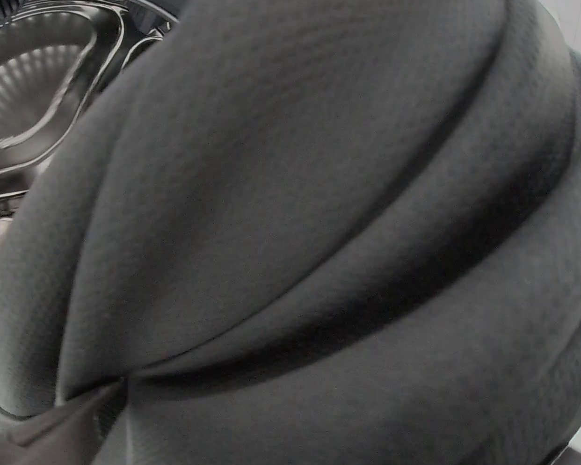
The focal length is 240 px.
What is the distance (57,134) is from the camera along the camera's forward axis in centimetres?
22.6

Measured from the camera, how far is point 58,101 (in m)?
0.215

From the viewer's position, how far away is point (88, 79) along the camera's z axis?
9.36 inches

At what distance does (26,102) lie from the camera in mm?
182

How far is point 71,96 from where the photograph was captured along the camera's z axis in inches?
8.90
